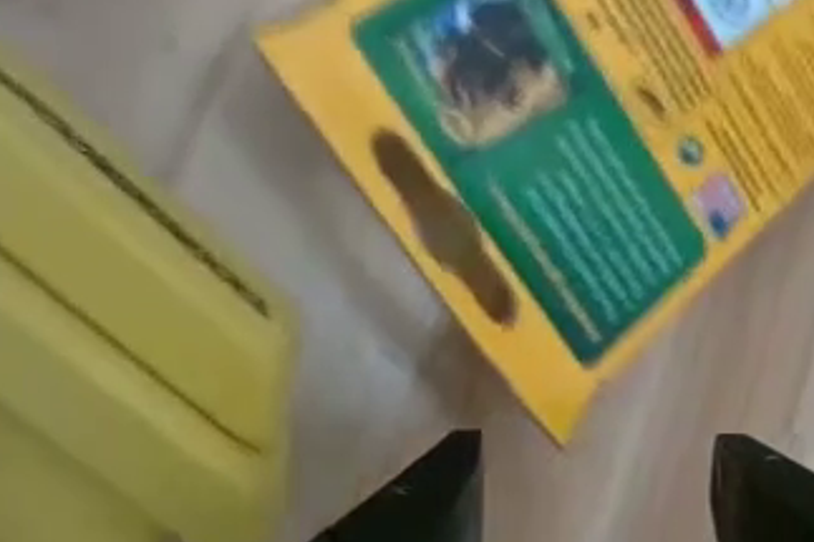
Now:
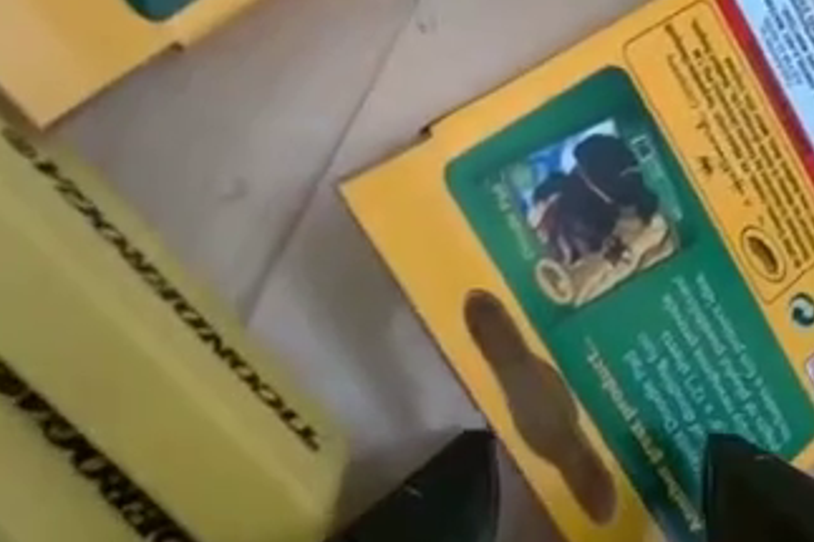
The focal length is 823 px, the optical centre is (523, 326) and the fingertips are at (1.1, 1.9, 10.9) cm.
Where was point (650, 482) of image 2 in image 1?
[551, 297]
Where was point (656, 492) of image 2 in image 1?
[556, 306]
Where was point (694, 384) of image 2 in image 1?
[590, 216]
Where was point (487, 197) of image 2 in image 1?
[391, 51]
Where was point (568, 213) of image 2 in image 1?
[465, 66]
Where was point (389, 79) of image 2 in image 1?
out of view
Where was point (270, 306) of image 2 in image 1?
[204, 146]
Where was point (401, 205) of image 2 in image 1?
[313, 58]
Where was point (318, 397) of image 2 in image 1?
[251, 224]
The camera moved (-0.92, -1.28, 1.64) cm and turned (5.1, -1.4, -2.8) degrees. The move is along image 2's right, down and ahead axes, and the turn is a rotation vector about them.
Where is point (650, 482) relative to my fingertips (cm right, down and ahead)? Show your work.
Match in image 1: (551, 297)
Lens distortion: small
Without the rotation = (551, 297) rotated by (-5.1, 1.4, 2.8) degrees = (571, 372)
Disparity in y = 372 − 482 = -110 px
Pixels from centre = 372 − 326 = 46 px
Depth = (focal length × move down − pixels from centre × move ahead) / disparity = (823 × (-1.28) − 46 × 1.64) / (-110) = (-1053.44 − 75.44) / (-110) = -1128.88 / (-110) = 10.3 cm
Right of the camera = (x − centre x) × depth / focal length = (650 − 523) × 10.3 / 823 = 1.6 cm
Down from the camera = (y − centre y) × depth / focal length = (482 − 326) × 10.3 / 823 = 2.0 cm
From the fingertips = (right, down, depth) − fingertips = (1.6, 2.0, 10.3) − (1.1, 1.9, 10.9) = (0.5, 0.1, -0.6) cm
Is that point where the fingertips would close? yes
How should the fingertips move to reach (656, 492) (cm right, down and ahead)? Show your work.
Match in image 1: (556, 306)
Lens distortion: small
Without the rotation = (556, 306) rotated by (-5.1, 1.4, 2.8) degrees = (575, 381)
Disparity in y = 381 − 492 = -111 px
Pixels from centre = 381 − 326 = 55 px
Depth = (focal length × move down − pixels from centre × move ahead) / disparity = (823 × (-1.28) − 55 × 1.64) / (-111) = (-1053.44 − 90.2) / (-111) = -1143.64 / (-111) = 10.3 cm
Right of the camera = (x − centre x) × depth / focal length = (656 − 523) × 10.3 / 823 = 1.7 cm
Down from the camera = (y − centre y) × depth / focal length = (492 − 326) × 10.3 / 823 = 2.1 cm
From the fingertips = (right, down, depth) − fingertips = (1.7, 2.1, 10.3) − (1.1, 1.9, 10.9) = (0.6, 0.2, -0.6) cm
Is that point where the fingertips would close? yes
